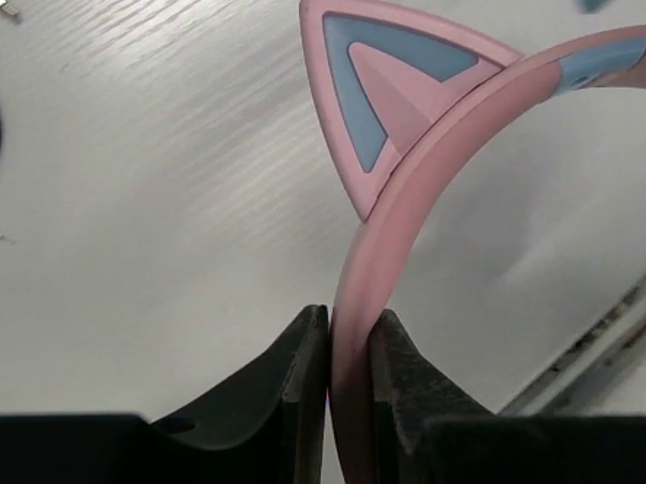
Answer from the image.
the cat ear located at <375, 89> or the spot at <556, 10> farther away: The spot at <556, 10>.
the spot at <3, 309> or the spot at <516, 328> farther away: The spot at <516, 328>.
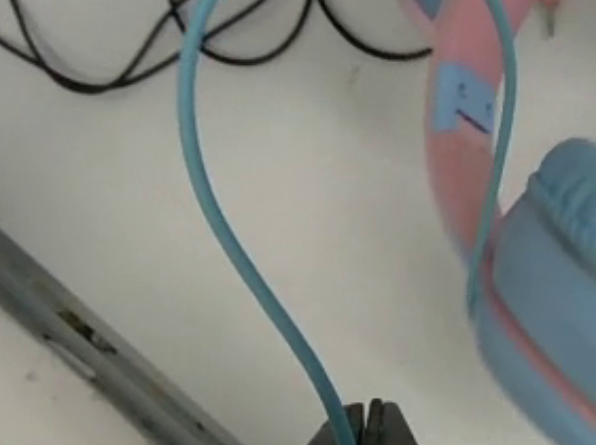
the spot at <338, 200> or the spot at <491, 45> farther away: The spot at <338, 200>.
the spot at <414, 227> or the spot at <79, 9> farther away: The spot at <79, 9>.
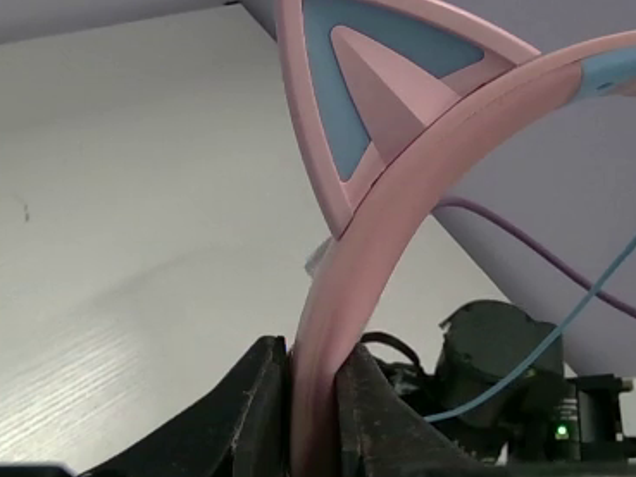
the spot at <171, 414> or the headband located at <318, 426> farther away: The spot at <171, 414>.
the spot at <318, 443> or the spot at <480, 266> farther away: The spot at <480, 266>.
